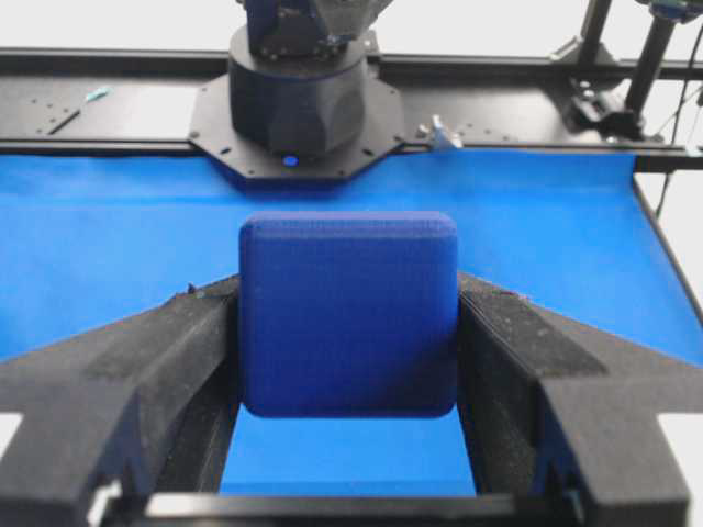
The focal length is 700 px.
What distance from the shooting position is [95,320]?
0.516 metres

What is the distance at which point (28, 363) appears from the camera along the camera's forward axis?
0.328 ft

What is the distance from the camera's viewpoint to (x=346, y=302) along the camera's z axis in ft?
0.442

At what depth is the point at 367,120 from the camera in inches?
25.96

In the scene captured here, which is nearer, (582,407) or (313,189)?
(582,407)

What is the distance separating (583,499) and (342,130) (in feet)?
1.849

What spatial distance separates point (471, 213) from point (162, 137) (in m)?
0.291

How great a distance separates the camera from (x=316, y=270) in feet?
0.440

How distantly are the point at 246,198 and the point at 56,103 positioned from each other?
9.98 inches

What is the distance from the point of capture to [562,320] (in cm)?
12.1

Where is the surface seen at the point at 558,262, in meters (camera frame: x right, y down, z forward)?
(0.179, 0.003, 0.572)

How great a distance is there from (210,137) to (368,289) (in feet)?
1.724

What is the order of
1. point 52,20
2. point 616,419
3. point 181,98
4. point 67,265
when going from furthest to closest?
1. point 52,20
2. point 181,98
3. point 67,265
4. point 616,419

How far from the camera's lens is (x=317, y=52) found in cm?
59.3

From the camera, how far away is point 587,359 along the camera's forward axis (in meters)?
0.099

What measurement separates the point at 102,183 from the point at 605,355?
577 mm

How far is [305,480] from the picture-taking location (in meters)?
0.433

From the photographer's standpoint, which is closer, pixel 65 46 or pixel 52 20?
pixel 65 46

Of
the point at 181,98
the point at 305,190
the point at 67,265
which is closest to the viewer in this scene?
the point at 67,265

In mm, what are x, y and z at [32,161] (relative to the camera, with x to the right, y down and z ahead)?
(-276, -87, 627)

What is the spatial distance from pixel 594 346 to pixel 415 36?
0.787 meters

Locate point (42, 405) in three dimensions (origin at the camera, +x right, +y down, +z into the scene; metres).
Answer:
(-0.039, 0.019, 0.091)

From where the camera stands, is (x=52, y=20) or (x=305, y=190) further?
(x=52, y=20)
